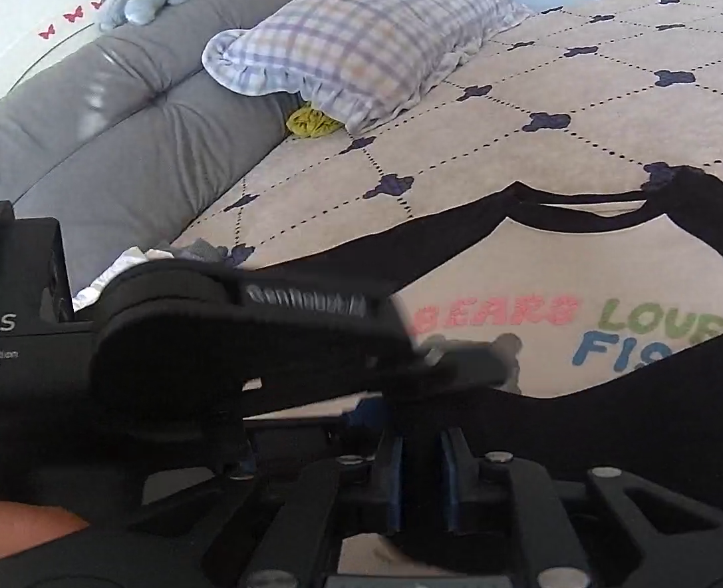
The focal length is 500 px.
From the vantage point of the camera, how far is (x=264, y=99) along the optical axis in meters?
0.905

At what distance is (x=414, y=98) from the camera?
2.593ft

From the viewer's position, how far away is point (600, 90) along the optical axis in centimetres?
54.3

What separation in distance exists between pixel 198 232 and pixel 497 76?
0.537 metres

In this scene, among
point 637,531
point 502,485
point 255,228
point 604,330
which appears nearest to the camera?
point 637,531

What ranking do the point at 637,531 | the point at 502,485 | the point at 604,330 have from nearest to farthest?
1. the point at 637,531
2. the point at 502,485
3. the point at 604,330

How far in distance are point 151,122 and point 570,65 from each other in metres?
0.694

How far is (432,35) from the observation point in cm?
83.8

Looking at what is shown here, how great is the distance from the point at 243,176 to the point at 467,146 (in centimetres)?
47.7

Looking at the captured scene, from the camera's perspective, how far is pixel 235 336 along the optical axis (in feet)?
0.375

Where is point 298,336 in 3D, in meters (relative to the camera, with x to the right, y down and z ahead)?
(-0.016, 0.010, 0.123)

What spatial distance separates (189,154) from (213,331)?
77.9cm

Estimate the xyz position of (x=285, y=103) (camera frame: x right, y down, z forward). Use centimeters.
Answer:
(-15.8, -38.1, 93.7)

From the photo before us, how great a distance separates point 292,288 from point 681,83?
0.598 meters

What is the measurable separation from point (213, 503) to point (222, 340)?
45 millimetres

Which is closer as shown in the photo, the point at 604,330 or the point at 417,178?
the point at 604,330

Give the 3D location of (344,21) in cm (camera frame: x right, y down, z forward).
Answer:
(-4.1, -47.5, 77.3)

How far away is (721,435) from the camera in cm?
16.5

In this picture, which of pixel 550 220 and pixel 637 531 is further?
pixel 550 220

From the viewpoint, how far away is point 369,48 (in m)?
0.766

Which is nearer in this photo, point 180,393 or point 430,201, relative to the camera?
point 180,393

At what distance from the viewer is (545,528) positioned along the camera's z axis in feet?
0.209

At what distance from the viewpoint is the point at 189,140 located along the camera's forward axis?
2.640 feet
